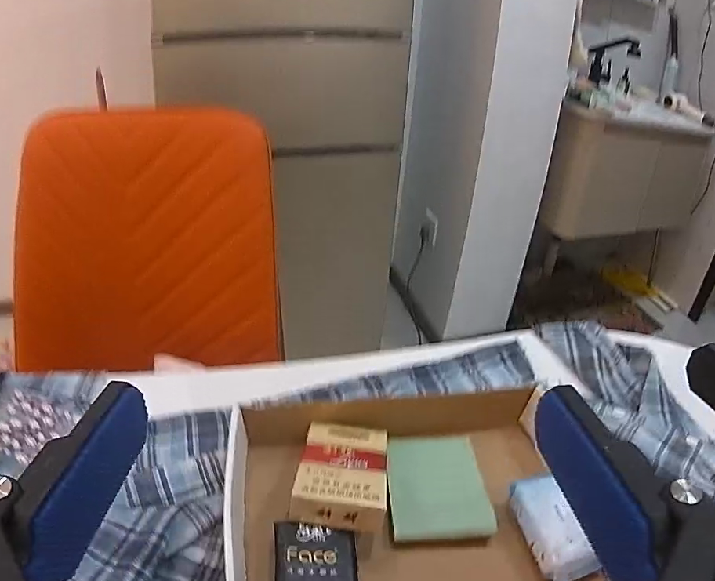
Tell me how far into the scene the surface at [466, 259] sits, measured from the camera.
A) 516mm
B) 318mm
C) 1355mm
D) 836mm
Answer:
C
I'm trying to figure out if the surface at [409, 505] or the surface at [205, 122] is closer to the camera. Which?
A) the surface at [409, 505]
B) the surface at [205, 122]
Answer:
A
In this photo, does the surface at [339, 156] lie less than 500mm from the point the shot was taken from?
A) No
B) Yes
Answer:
A
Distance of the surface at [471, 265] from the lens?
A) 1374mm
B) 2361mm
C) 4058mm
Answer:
A
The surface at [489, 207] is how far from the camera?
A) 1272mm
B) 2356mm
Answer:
A
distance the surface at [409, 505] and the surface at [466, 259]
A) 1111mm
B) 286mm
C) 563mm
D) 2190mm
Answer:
A
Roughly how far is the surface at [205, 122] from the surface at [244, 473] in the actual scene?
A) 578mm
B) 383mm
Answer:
B
